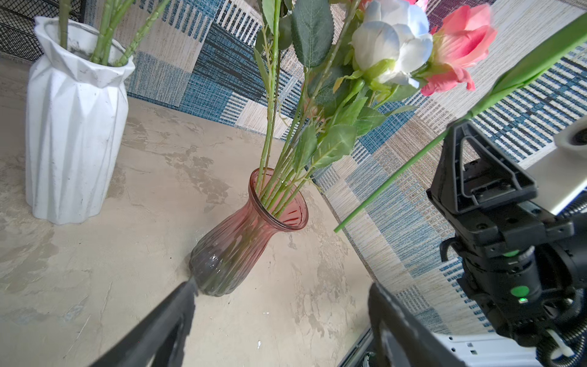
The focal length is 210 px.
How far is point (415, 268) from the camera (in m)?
0.680
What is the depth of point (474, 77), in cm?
60.4
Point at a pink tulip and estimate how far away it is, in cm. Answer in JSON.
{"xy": [465, 36], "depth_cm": 21.5}
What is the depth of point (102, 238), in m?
0.312
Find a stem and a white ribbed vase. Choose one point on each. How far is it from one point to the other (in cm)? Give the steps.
Stem: at (64, 35), depth ≈ 18.1 cm
White ribbed vase: at (76, 93), depth ≈ 19.2 cm
Difference in the image plane ≈ 4.4 cm
Depth difference = 19.2 - 18.1 = 1.1 cm
Total distance = sqrt(difference in the image plane^2 + depth difference^2) = sqrt(4.4^2 + 1.1^2) = 4.5 cm
